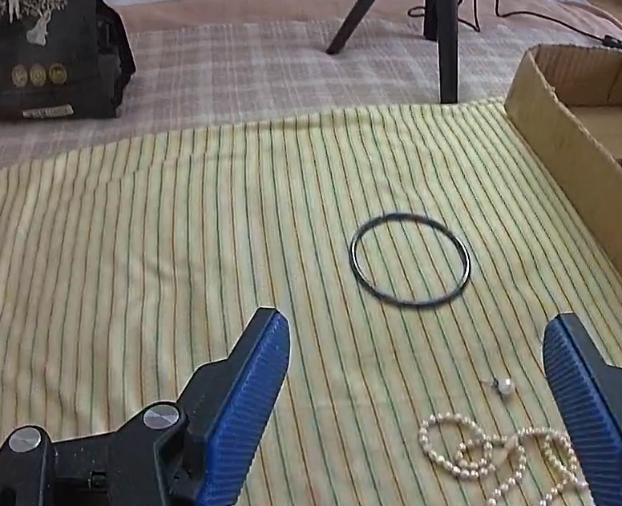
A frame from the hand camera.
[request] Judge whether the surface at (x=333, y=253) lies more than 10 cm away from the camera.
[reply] Yes.
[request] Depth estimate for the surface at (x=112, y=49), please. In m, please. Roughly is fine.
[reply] 0.34 m.
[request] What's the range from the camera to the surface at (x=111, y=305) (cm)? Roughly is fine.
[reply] 26 cm.
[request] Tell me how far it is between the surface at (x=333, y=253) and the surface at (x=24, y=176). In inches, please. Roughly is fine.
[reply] 9 in.
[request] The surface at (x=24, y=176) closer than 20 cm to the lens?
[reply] No.
